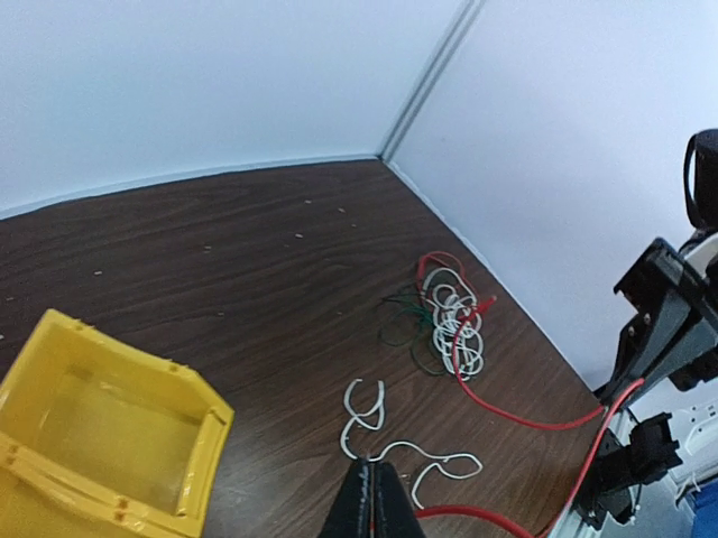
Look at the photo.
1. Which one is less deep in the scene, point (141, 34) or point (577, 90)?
point (141, 34)
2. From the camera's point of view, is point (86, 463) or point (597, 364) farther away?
point (597, 364)
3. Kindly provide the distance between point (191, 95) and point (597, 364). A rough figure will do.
842 mm
